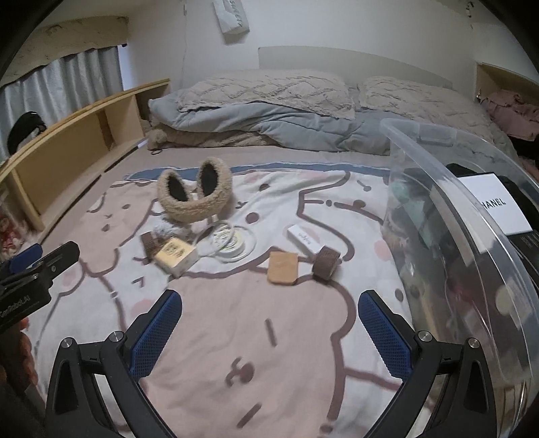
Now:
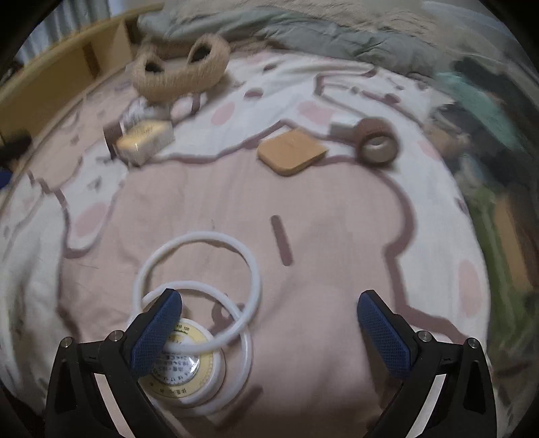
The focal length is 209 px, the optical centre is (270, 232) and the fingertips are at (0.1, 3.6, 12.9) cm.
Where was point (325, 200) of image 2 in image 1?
[297, 307]
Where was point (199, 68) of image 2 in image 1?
[211, 201]
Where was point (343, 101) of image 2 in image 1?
[317, 219]
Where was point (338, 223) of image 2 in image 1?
[304, 321]
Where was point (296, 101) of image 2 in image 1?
[283, 225]
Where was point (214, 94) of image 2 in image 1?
[223, 213]
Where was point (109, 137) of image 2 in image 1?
[148, 248]
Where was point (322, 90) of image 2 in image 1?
[303, 208]
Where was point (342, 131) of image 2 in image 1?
[312, 254]
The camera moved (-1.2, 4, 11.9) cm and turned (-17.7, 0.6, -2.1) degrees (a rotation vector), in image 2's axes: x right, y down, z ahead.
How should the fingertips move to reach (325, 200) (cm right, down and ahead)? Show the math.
Same point in image 1: (297, 307)
Lens distortion: too large to triangulate
Depth by eye ≈ 14.8 cm
Right of the camera = (x - centre x) * depth / focal length = (325 - 270) * 14.8 / 209 = 3.9 cm
Down from the camera = (y - centre y) * depth / focal length = (200 - 232) * 14.8 / 209 = -2.3 cm
Offset = (right, down, depth) - fingertips = (3.9, -2.3, 14.8) - (0.1, 3.6, 12.9) = (3.8, -5.9, 1.9) cm
Would closing now pinch that exact spot? no
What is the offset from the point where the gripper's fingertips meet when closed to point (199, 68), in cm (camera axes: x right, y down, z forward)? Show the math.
Same point in image 1: (211, 201)
Lens distortion: too large to triangulate
Depth by eye ≈ 17.9 cm
Right of the camera ≈ -8.4 cm
Down from the camera ≈ -19.3 cm
Offset = (right, down, depth) - fingertips = (-8.4, -19.3, 17.9) - (0.1, 3.6, 12.9) = (-8.5, -22.9, 5.0) cm
Would closing now pinch that exact spot? no
